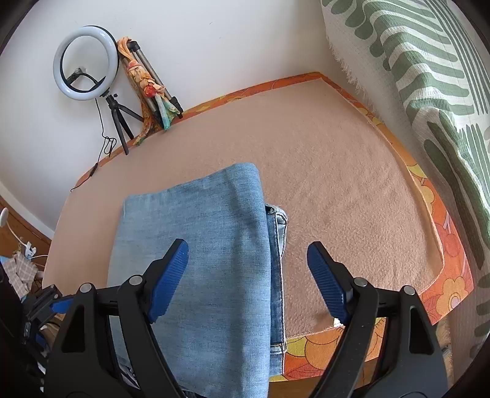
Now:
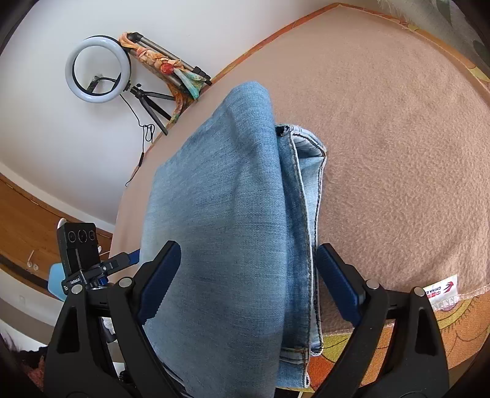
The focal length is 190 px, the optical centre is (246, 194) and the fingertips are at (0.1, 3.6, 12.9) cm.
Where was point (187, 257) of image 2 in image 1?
[190, 288]
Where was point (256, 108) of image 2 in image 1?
[255, 191]
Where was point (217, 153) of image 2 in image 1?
[216, 213]
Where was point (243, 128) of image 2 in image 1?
[244, 204]
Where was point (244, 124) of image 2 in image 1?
[246, 201]
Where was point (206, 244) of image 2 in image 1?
[210, 281]
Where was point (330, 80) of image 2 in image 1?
[297, 160]
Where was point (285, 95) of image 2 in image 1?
[258, 162]
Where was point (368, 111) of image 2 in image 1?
[321, 196]
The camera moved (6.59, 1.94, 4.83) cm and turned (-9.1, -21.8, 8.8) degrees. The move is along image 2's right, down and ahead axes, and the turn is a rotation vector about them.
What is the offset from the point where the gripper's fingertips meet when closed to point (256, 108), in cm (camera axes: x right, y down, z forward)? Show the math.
In image 1: (255, 191)
Lens distortion: small
Without the rotation = (255, 191) rotated by (9.1, 21.8, -8.8) degrees = (330, 151)
Disparity in x = 330 − 256 = 74 px
Pixels from centre = 330 − 246 = 84 px
Depth = (focal length × move right − pixels from centre × move ahead) ÷ disparity = (190 × 6.59 − 84 × 4.83) ÷ 74 = (1252.1 − 405.72) ÷ 74 = 846.38 ÷ 74 = 11.4 cm
Right of the camera ≈ 0.6 cm
Down from the camera ≈ -5.6 cm
From the fingertips = (right, down, depth) − fingertips = (0.6, -5.6, 11.4) − (0.1, 3.6, 12.9) = (0.5, -9.2, -1.5) cm
Would closing now pinch that exact spot? no
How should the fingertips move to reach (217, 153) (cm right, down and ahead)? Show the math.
In image 1: (216, 213)
Lens distortion: small
Without the rotation = (216, 213) rotated by (9.1, 21.8, -8.8) degrees = (290, 181)
Disparity in x = 290 − 217 = 73 px
Pixels from centre = 290 − 246 = 44 px
Depth = (focal length × move right − pixels from centre × move ahead) ÷ disparity = (190 × 6.59 − 44 × 4.83) ÷ 73 = (1252.1 − 212.52) ÷ 73 = 1039.58 ÷ 73 = 14.2 cm
Right of the camera = (x − centre x) × depth ÷ focal length = (217 − 246) × 14.2 ÷ 190 = -2.2 cm
Down from the camera = (y − centre y) × depth ÷ focal length = (153 − 194) × 14.2 ÷ 190 = -3.1 cm
From the fingertips = (right, down, depth) − fingertips = (-2.2, -3.1, 14.2) − (0.1, 3.6, 12.9) = (-2.3, -6.7, 1.3) cm
Would closing now pinch that exact spot? no
